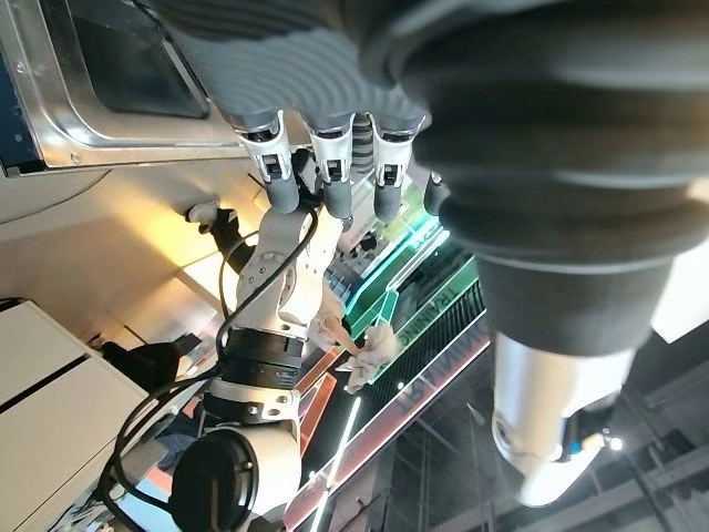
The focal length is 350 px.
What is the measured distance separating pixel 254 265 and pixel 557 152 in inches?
13.26

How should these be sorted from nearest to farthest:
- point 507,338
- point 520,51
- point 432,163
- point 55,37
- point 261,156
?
point 520,51, point 432,163, point 507,338, point 261,156, point 55,37

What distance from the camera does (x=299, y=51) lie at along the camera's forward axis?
0.07 metres

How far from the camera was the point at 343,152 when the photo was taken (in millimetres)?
153

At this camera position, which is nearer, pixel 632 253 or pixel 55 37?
pixel 632 253

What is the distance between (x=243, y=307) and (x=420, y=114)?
26.9cm

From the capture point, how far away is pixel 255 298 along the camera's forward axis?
334mm

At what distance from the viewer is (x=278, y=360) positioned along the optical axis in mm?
330

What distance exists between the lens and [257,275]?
1.161 feet

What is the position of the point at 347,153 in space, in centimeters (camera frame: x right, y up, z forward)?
(-0.7, 6.0, 15.6)

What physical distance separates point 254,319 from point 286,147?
0.22 m

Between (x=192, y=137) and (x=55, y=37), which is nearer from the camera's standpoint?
(x=55, y=37)

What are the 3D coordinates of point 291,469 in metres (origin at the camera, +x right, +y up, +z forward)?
(-0.063, -0.165, 0.312)

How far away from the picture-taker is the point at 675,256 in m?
0.06

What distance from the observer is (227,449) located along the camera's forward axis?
27.8 centimetres

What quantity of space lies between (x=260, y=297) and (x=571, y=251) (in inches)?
12.23

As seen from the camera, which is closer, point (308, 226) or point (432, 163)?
point (432, 163)

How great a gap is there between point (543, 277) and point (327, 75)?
0.225 feet

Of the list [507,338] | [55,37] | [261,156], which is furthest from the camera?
[55,37]

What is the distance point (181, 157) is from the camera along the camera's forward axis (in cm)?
40.4

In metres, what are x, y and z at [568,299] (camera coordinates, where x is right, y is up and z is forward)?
(0.046, -0.003, 0.078)

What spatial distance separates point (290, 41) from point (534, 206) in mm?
60

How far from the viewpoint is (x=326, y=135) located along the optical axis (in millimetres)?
137
